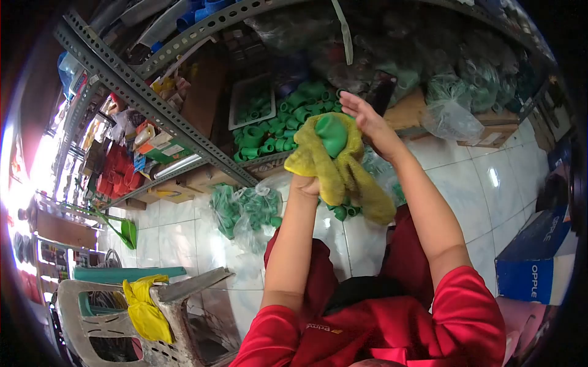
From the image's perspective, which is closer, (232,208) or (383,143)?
(383,143)

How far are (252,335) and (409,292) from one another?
352 mm

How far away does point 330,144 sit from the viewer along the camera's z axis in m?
0.290

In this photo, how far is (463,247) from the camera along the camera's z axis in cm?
22.0

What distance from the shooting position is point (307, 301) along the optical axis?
1.214 feet

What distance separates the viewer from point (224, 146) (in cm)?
69.2

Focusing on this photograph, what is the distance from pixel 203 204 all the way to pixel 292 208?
2.446ft

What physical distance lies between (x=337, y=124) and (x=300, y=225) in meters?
0.187

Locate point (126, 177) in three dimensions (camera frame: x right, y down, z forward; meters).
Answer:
(-0.855, -0.055, 0.657)

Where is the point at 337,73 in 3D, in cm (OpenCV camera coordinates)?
(14.7, -41.4, 57.9)

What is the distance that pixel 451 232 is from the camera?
22.5cm

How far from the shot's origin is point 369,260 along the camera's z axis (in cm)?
72.6

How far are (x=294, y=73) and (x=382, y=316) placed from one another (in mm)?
762

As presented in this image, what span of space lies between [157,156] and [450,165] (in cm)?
144.5

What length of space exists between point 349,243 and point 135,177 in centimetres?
105.1

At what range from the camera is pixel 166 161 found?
2.209 ft

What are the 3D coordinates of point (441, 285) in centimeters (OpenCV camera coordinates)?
(21.0, 14.1, 18.6)

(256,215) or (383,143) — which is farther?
(256,215)

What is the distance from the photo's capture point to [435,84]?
46.9 cm

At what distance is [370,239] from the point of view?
746mm
